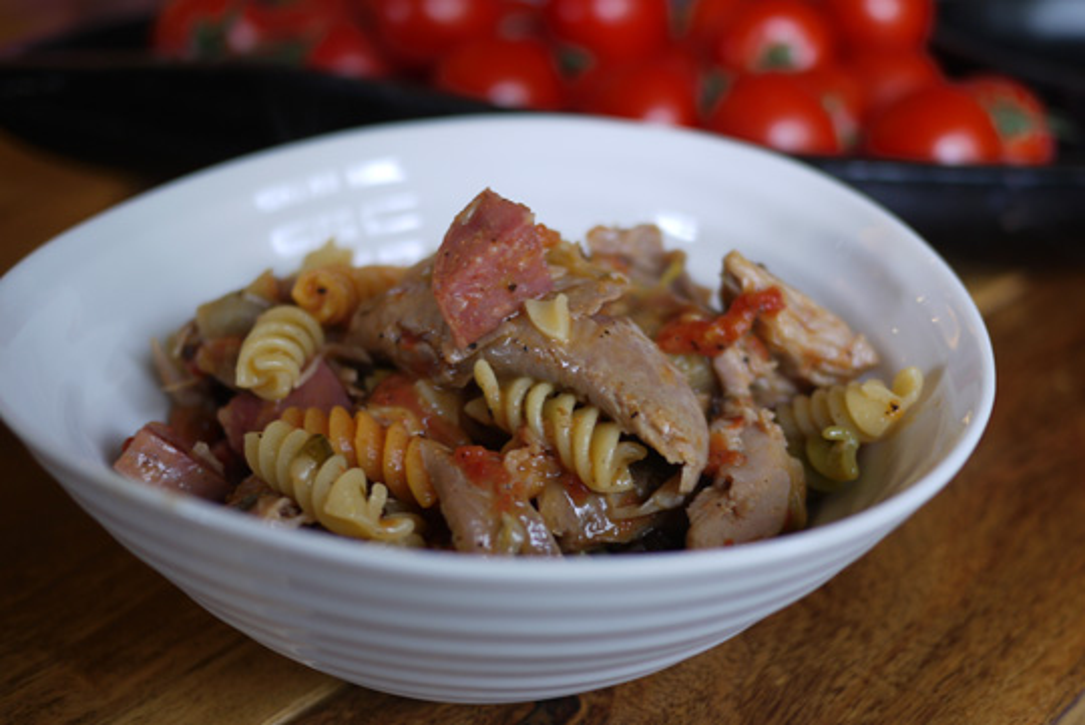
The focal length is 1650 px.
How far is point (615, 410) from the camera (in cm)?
28.4
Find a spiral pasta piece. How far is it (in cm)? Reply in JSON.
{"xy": [326, 485], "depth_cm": 27.1}
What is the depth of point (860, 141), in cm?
48.3
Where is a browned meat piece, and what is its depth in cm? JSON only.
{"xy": [569, 366], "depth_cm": 28.6}
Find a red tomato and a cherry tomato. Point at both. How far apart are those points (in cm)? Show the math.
Red tomato: at (774, 115), depth ≈ 44.8 cm
Cherry tomato: at (935, 129), depth ≈ 45.1 cm
Gap in the image plane ≈ 4.4 cm
Depth gap = 45.1 − 44.8 = 0.3 cm
Total distance = √(gap in the image plane² + depth gap²) = √(4.4² + 0.3²) = 4.4 cm
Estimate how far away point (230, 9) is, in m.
0.523
